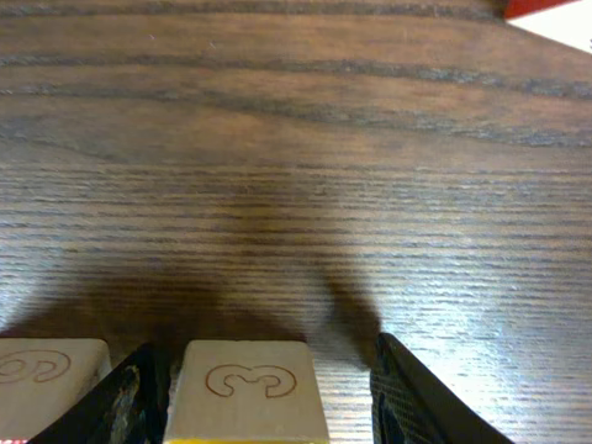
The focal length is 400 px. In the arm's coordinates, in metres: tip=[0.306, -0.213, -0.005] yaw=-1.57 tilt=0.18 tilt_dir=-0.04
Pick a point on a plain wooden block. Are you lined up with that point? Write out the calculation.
Plain wooden block: at (248, 398)
Spot straight below the gripper: (251, 364)
Error right in the picture ~ -0.001 m
Error up in the picture ~ 0.003 m
Picture right, in the arm's axes = (cos(yaw), sin(yaw)) = (cos(-1.57), sin(-1.57)) = (0.001, -1.000)
Picture up, in the arm's axes = (-sin(yaw), cos(yaw)) = (1.000, 0.001)
Move = error right * picture right + error up * picture up = -0.001 * (0.001, -1.000) + 0.003 * (1.000, 0.001) = (0.003, 0.001) m
Target = tip + move = (0.306, -0.213) + (0.003, 0.001) = (0.309, -0.212) m
Length of the move = sqrt(0.003**2 + 0.001**2) = 0.003 m
Lined up (within 0.02 m)? 0.003 < 0.02, so yes
